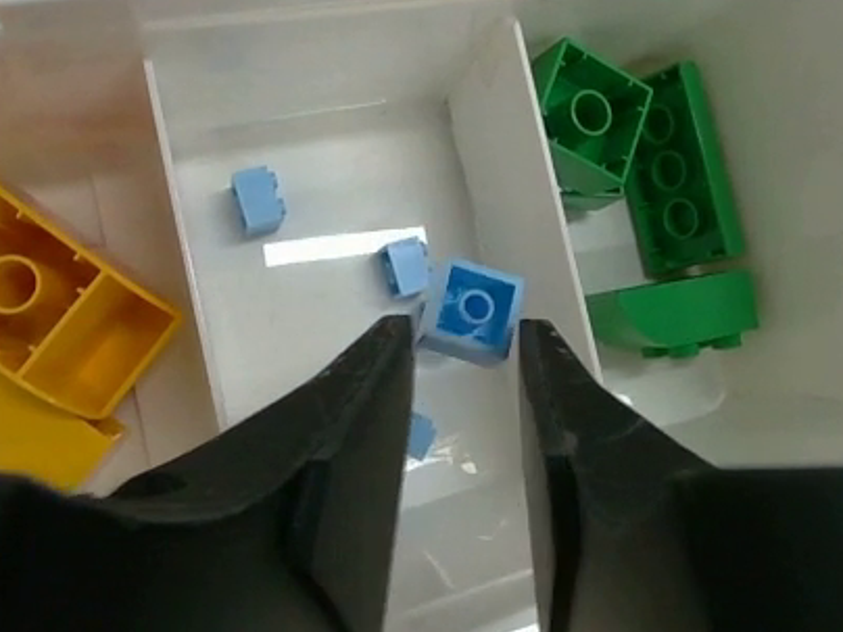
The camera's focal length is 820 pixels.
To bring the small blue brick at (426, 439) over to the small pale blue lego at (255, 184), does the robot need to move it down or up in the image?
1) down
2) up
2) up
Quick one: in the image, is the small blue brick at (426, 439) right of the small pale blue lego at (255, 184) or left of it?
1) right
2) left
1) right
